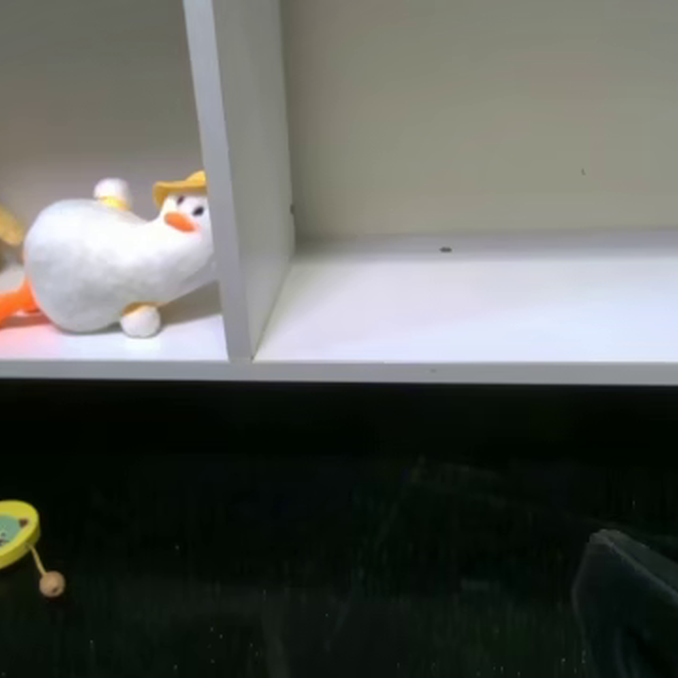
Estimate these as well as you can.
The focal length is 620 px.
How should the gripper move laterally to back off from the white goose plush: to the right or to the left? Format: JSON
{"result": "right"}
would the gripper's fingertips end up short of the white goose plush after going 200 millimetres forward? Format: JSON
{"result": true}
